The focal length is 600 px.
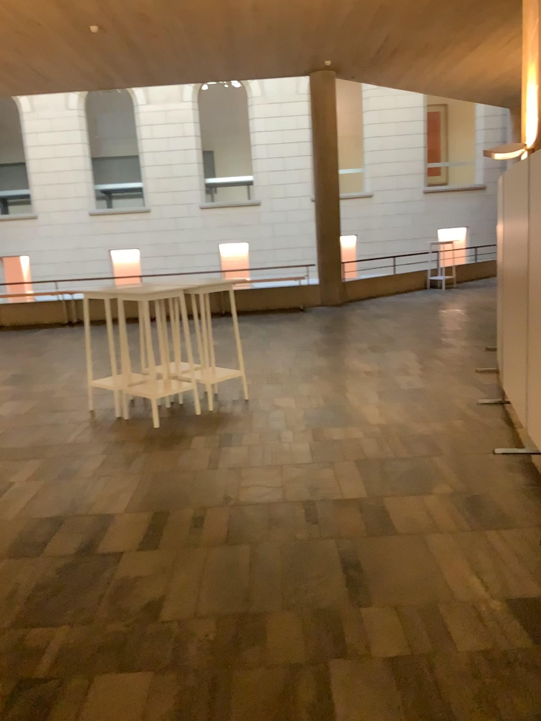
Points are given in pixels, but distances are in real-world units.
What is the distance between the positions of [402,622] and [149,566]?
1224 millimetres

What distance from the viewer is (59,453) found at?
14.9 ft

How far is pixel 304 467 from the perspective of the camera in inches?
158

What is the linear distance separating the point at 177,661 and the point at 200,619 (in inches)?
9.8

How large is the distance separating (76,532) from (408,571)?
5.84 feet

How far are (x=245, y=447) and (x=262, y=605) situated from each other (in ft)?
6.42

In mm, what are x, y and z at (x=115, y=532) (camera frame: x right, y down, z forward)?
(-833, 975, 3260)

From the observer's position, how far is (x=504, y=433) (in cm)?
434

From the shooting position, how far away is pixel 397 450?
4.21 metres

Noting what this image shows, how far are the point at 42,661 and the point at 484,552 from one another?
1976 mm

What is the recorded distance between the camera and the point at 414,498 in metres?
3.46

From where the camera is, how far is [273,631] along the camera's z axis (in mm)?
2377

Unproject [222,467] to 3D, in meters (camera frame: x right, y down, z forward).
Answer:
(-0.32, 0.78, 4.10)

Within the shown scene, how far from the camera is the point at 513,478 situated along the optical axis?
361 centimetres

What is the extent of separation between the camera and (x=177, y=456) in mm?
4359

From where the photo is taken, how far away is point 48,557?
3.04 m

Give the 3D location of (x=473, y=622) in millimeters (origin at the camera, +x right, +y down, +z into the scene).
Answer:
(797, 1055, 2350)
